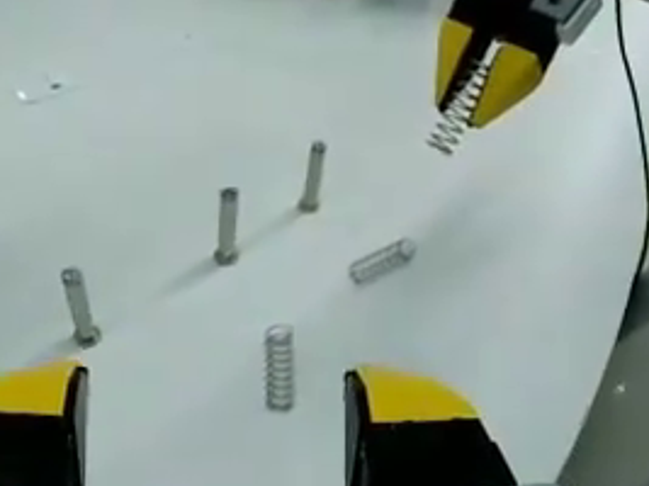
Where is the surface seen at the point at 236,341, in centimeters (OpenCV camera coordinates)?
(-5.0, 6.0, 30.2)

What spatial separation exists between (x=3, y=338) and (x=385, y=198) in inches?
12.03

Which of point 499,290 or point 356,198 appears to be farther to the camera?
point 356,198

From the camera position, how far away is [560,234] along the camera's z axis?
1.378 feet

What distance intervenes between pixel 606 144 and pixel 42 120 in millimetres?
638

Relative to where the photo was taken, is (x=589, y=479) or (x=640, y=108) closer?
(x=589, y=479)

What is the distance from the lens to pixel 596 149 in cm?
54.4

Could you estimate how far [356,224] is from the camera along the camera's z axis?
397mm

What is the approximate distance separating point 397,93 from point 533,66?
1.180 feet

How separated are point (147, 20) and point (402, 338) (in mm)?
599

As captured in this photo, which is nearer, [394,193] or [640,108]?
[394,193]

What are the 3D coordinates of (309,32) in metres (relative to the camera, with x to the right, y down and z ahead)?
(-0.015, -0.298, 0.690)

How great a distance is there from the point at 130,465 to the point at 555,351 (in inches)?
10.67

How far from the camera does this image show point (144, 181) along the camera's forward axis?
15.65 inches

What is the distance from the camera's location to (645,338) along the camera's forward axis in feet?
1.153

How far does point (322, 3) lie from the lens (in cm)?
80.1

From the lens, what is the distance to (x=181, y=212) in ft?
1.235

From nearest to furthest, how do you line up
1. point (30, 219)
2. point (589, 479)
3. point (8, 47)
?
point (589, 479)
point (30, 219)
point (8, 47)

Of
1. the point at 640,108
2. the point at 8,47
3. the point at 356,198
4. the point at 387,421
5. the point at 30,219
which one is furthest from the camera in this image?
the point at 640,108

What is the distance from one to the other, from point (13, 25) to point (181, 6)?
27.2 centimetres

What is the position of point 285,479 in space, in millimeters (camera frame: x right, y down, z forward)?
(-15, 122, 244)

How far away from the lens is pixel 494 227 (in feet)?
1.365

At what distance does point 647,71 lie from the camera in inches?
31.93
